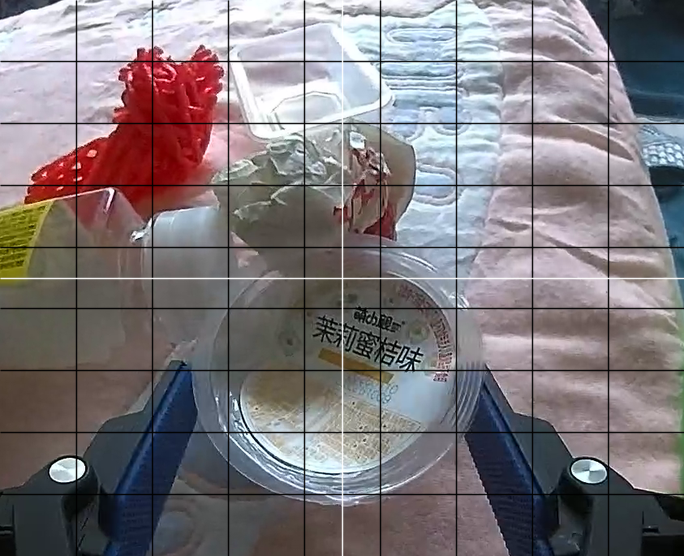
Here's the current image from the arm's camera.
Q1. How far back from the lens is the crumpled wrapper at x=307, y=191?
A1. That's 13.4cm.

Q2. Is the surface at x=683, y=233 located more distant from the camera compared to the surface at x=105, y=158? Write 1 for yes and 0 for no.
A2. 1

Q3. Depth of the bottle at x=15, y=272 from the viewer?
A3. I'd estimate 12.1cm.

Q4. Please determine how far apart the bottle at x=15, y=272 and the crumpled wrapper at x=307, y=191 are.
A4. Estimated: 8.8cm.

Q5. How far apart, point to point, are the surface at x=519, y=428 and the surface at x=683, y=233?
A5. It's about 55.3cm.

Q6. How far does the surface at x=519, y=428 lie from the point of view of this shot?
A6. Roughly 9.1cm from the viewpoint.

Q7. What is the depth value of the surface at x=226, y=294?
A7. The camera is 12.7cm from the surface at x=226, y=294.

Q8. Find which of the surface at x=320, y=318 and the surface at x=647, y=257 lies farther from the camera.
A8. The surface at x=647, y=257 is farther.

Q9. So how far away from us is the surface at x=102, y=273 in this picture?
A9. Around 13.6cm.

